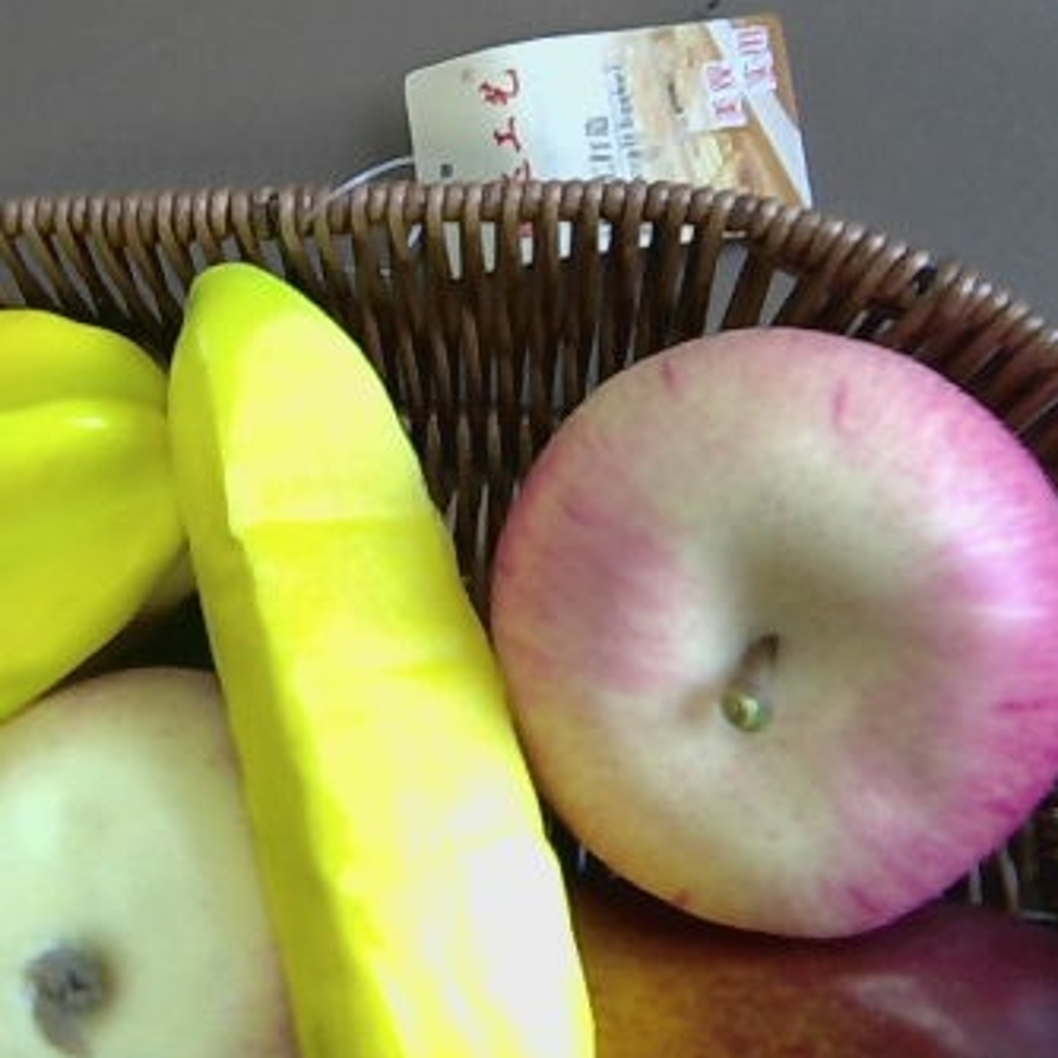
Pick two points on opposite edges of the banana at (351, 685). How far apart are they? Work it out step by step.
Actual size ≈ 3.6 cm
Edges: (228, 714), (488, 655)
Size in pixels = sqrt((488 - 228)^2 + (714 - 655)^2) = 267 px
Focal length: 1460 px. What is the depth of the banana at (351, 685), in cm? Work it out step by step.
Depth = focal length * actual size / size in pixels = 1460 * 3.6 / 267 = 19.7 cm
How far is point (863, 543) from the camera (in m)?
0.182
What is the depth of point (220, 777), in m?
0.207
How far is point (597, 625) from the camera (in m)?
0.190
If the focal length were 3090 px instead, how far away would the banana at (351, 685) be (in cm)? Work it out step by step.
Depth = focal length * actual size / size in pixels = 3090 * 3.6 / 267 = 41.7 cm
